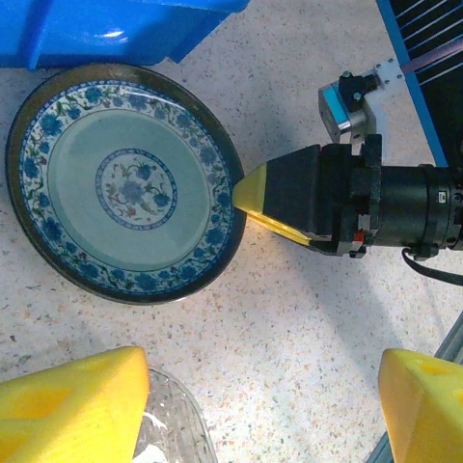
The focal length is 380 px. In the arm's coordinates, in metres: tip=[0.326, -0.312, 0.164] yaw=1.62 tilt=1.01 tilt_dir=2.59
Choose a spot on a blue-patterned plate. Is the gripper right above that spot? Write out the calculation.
Blue-patterned plate: pixel (123, 168)
Going straight down, the gripper lands at: (79, 356)
Error right in the picture ≈ 0.010 m
Error up in the picture ≈ 0.113 m
Picture right, in the arm's axes = (cos(yaw), sin(yaw)) = (cos(1.62), sin(1.62)) = (-0.049, 0.999)
Picture up, in the arm's axes = (-sin(yaw), cos(yaw)) = (-0.999, -0.049)
Move = error right × picture right + error up × picture up = 0.010 × (-0.049, 0.999) + 0.113 × (-0.999, -0.049) = (-0.113, 0.004) m
Goal = tip + move = (0.326, -0.312) + (-0.113, 0.004) = (0.213, -0.308) m
Length of the move = √((-0.113)² + 0.004²) = 0.113 m
Lined up (within 0.02 m)? 0.113 ≥ 0.02, so no
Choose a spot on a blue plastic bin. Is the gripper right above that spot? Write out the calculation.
Blue plastic bin: pixel (31, 34)
Going straight down, the gripper lands at: (79, 356)
Error right in the picture ≈ -0.056 m
Error up in the picture ≈ 0.148 m
Picture right, in the arm's axes = (cos(yaw), sin(yaw)) = (cos(1.62), sin(1.62)) = (-0.049, 0.999)
Picture up, in the arm's axes = (-sin(yaw), cos(yaw)) = (-0.999, -0.049)
Move = error right × picture right + error up × picture up = -0.056 × (-0.049, 0.999) + 0.148 × (-0.999, -0.049) = (-0.145, -0.063) m
Goal = tip + move = (0.326, -0.312) + (-0.145, -0.063) = (0.181, -0.375) m
Length of the move = √((-0.145)² + (-0.063)²) = 0.158 m
Lined up (within 0.02 m)? 0.158 ≥ 0.02, so no
